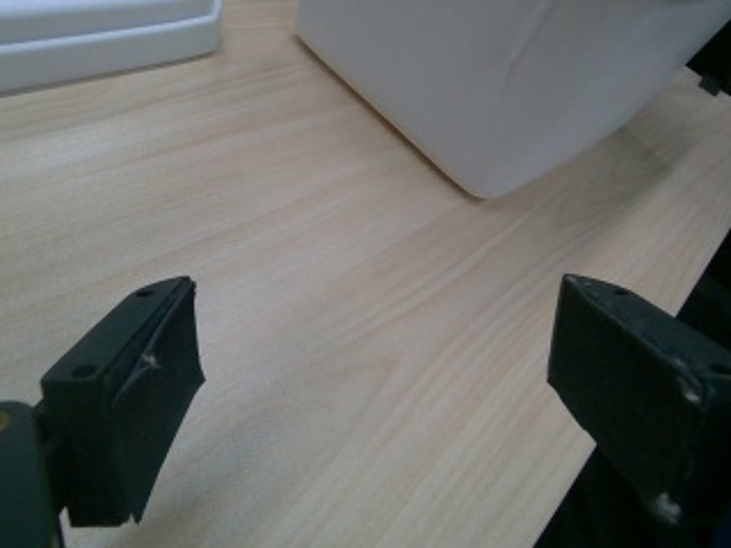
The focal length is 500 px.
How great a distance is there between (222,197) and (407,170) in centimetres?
10.5

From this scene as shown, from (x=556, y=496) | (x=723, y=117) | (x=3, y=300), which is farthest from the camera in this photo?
(x=723, y=117)

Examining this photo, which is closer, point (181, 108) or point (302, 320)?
point (302, 320)

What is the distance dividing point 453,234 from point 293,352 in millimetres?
111

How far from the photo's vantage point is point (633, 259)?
28.4 cm

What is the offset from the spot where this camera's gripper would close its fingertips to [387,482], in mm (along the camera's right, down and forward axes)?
(6, 60, 46)

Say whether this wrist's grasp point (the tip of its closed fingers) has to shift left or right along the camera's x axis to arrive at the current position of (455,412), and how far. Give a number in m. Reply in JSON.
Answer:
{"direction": "right", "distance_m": 0.032}

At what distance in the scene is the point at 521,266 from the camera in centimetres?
24.9

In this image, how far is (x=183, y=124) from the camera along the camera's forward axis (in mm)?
227

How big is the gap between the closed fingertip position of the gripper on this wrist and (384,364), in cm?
7.9

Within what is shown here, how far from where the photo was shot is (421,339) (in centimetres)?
20.2

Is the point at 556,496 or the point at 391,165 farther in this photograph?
the point at 391,165

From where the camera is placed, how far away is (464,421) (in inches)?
7.25

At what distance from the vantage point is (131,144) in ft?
0.682

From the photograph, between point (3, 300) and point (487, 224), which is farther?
point (487, 224)

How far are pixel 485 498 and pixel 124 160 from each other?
0.191m

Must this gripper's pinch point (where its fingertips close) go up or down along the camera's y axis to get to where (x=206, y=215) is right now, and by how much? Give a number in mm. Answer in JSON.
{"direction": "up", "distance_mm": 32}

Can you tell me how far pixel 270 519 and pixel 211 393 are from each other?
0.141 feet

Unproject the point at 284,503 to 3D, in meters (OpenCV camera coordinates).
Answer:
(-0.024, 0.069, 0.146)

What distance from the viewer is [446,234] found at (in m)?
0.249

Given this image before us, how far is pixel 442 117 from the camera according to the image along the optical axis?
0.833 feet

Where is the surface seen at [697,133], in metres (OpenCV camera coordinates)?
(0.279, -0.118, 0.438)

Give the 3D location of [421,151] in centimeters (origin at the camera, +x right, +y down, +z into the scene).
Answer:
(3.1, -7.0, 28.6)

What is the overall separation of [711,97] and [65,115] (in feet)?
1.908

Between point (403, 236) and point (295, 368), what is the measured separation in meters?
0.090

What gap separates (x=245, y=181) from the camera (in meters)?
0.220

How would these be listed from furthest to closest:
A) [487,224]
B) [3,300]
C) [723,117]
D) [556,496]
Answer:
1. [723,117]
2. [487,224]
3. [556,496]
4. [3,300]
